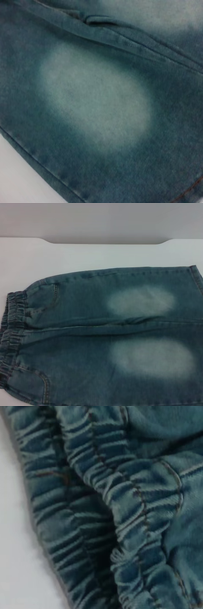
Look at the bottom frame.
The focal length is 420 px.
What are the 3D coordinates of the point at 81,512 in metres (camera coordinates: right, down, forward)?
(-0.010, 0.002, 0.208)

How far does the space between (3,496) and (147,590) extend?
0.082 meters

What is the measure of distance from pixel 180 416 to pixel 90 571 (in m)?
0.115

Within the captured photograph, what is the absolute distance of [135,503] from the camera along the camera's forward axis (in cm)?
20.3

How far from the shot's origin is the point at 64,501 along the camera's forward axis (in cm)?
20.8

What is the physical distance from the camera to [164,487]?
0.692ft

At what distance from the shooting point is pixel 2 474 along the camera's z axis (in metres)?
0.201

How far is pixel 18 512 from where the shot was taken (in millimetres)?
200

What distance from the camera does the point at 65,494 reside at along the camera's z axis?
0.686 feet

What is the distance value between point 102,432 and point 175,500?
2.04 inches

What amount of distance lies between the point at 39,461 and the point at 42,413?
0.026m

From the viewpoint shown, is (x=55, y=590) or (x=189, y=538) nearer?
(x=55, y=590)

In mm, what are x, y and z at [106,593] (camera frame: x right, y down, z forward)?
(2, 42, 205)

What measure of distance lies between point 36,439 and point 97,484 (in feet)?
0.125

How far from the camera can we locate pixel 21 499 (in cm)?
20.3

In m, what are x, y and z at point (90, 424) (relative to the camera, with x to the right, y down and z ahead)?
(-0.005, -0.042, 0.214)

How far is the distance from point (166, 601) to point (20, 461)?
0.326 ft

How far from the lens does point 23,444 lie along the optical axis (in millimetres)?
203

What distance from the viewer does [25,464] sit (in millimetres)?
205
